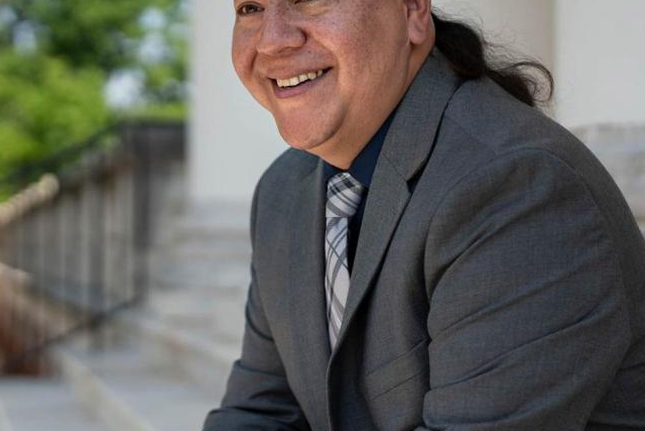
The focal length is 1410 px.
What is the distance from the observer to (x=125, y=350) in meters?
9.95

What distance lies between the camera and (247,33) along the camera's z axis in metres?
2.29

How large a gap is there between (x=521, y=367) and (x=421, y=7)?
0.63 metres

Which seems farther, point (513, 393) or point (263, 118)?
point (263, 118)

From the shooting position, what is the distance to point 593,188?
2013 mm

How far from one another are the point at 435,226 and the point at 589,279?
23 cm

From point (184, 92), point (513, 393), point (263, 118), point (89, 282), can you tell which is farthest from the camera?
point (184, 92)

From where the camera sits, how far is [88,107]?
33.5 metres

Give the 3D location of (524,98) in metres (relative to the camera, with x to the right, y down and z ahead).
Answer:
(0.34, -0.19, 2.36)

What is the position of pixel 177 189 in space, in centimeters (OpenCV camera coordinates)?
(-108, -20, 1052)

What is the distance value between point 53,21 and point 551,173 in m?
35.2

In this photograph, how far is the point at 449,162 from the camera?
6.83 ft

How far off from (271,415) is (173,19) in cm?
3512

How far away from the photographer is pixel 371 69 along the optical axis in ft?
7.27

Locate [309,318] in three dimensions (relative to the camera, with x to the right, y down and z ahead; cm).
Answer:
(-2, 17, 229)

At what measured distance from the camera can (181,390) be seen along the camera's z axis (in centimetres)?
720

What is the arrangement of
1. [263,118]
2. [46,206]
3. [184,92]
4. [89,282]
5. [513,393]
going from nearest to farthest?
1. [513,393]
2. [263,118]
3. [89,282]
4. [46,206]
5. [184,92]

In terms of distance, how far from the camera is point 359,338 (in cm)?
221

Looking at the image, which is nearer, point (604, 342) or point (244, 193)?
point (604, 342)

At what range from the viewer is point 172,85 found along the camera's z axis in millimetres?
36614

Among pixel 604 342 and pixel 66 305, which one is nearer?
pixel 604 342

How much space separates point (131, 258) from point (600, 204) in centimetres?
884

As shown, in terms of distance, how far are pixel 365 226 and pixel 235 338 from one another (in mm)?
4718
